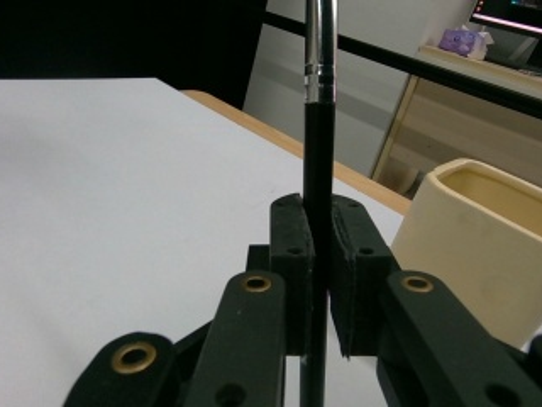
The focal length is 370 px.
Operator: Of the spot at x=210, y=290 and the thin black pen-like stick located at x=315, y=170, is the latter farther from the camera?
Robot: No.
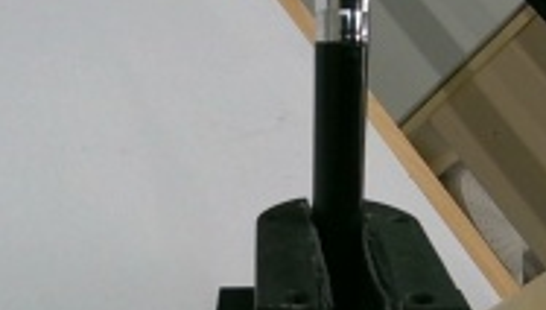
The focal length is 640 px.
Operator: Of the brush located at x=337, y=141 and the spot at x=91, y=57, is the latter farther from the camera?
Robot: Yes.
